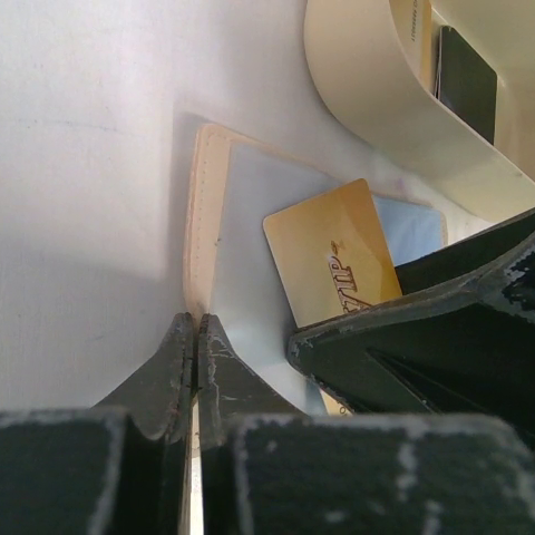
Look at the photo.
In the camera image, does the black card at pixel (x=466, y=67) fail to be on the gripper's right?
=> no
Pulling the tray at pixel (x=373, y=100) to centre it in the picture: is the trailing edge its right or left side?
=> right
